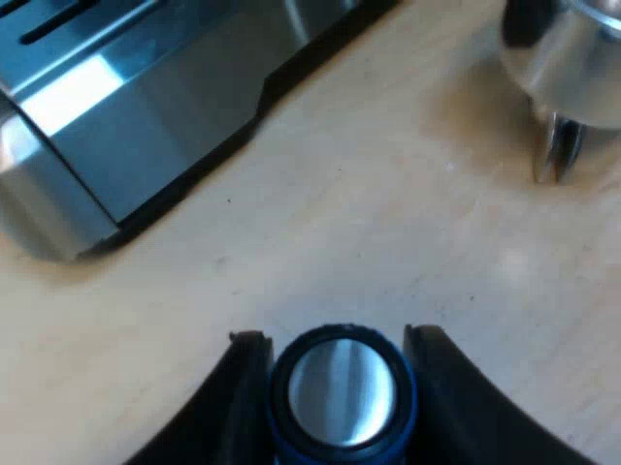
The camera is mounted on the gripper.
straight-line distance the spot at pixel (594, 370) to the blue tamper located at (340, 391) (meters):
0.101
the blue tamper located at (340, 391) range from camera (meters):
0.099
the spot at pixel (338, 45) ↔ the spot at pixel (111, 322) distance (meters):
0.136
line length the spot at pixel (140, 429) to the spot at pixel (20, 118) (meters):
0.089
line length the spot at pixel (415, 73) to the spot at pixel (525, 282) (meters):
0.092
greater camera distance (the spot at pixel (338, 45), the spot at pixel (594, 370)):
spot at pixel (338, 45)
